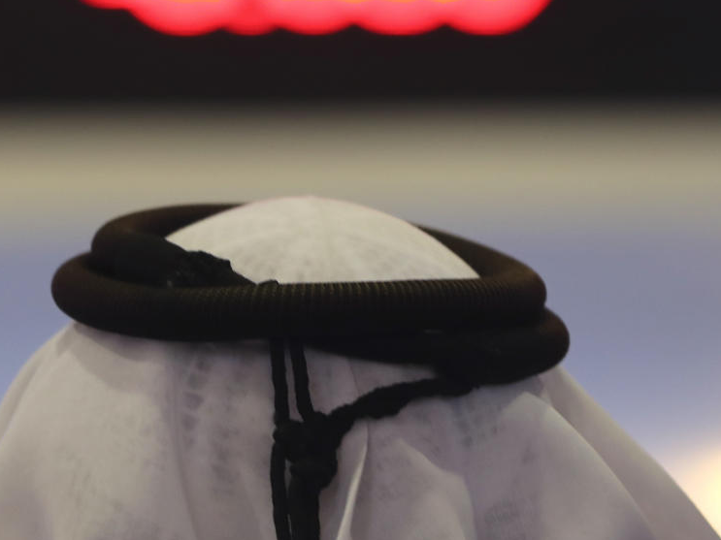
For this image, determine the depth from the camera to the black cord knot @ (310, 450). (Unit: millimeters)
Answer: 684 millimeters
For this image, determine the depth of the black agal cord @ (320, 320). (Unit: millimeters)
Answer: 694 millimeters
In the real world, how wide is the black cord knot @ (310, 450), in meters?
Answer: 0.022 meters
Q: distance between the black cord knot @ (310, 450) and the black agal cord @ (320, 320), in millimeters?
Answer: 49 millimeters
